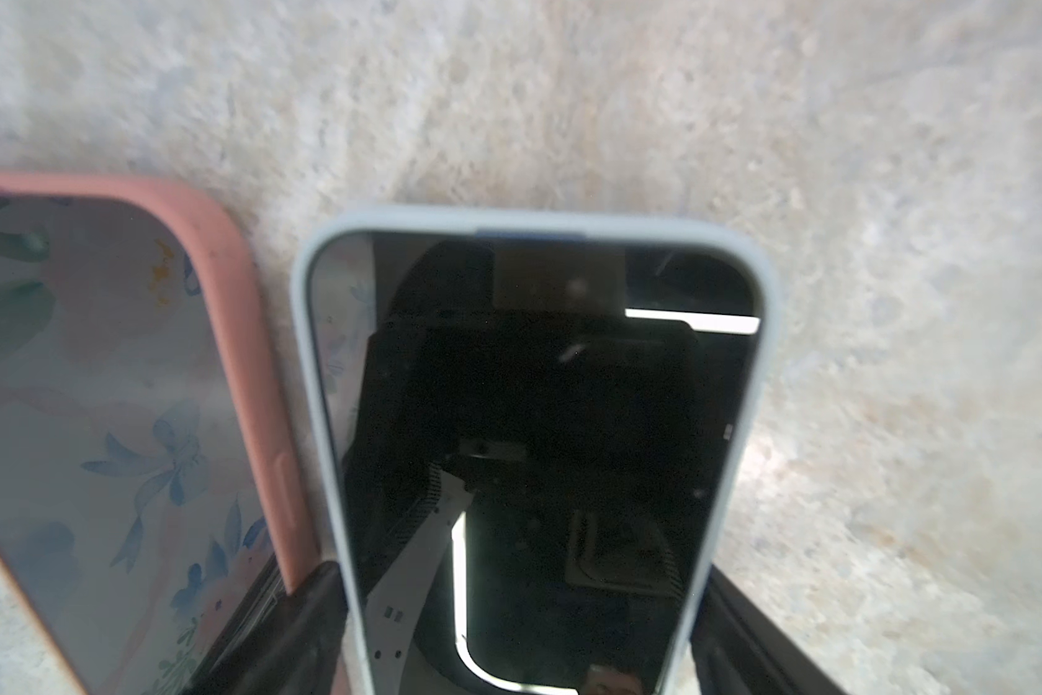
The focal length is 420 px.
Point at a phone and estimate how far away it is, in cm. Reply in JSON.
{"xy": [535, 358], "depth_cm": 6.6}
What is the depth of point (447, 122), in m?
0.065
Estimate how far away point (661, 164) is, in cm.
6.5
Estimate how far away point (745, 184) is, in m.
0.065
